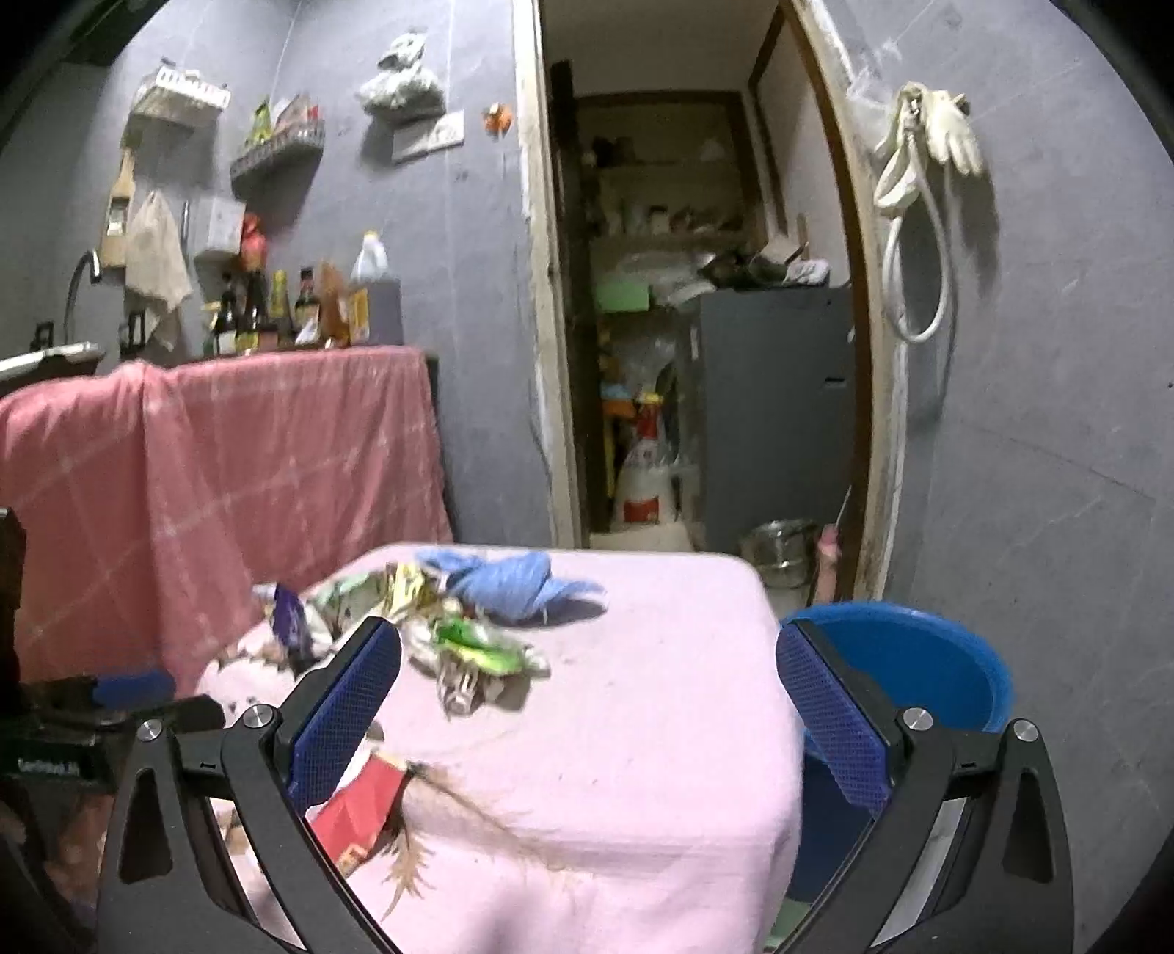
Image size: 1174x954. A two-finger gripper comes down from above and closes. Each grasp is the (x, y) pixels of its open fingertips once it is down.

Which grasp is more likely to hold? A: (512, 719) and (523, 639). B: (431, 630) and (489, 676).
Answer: A

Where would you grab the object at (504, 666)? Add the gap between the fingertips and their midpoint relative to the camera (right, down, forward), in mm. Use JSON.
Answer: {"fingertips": [[424, 682], [486, 624]], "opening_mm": 76, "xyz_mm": [-83, 109, 280]}

